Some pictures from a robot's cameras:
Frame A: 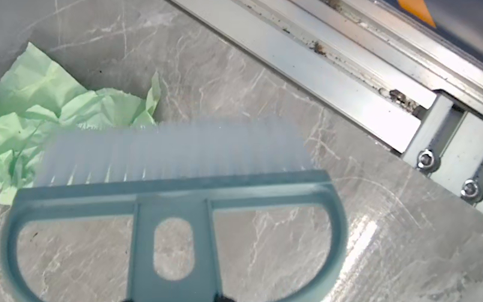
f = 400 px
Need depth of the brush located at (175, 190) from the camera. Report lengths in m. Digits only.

0.112

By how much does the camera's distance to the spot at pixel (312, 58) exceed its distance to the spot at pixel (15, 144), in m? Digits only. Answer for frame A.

0.058

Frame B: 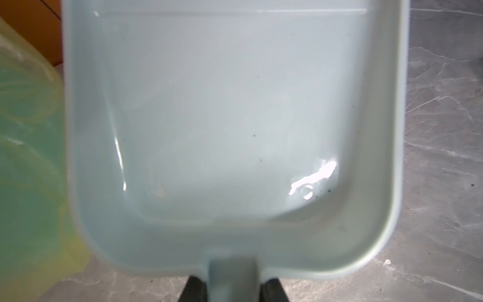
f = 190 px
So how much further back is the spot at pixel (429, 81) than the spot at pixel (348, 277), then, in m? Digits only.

0.070

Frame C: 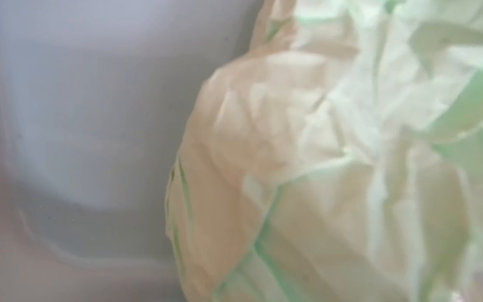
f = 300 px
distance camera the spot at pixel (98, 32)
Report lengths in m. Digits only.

0.076

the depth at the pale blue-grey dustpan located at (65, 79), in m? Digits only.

0.077

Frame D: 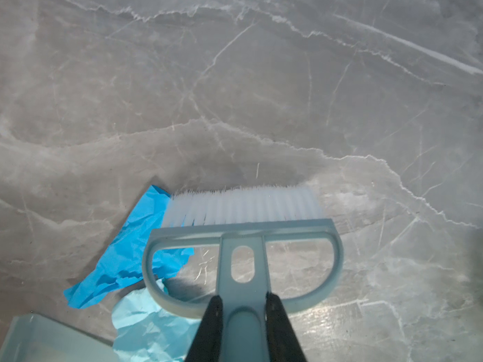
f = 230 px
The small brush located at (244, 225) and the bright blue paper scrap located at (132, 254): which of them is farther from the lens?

bright blue paper scrap

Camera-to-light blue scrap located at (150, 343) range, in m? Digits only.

0.172

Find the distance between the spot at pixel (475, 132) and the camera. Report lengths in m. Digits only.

0.183

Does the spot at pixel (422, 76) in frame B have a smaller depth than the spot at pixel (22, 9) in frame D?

No

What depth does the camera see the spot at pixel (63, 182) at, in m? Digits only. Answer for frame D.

0.175

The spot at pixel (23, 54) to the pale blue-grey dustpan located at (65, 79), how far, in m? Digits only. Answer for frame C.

0.014

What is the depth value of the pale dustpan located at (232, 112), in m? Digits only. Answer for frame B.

0.093

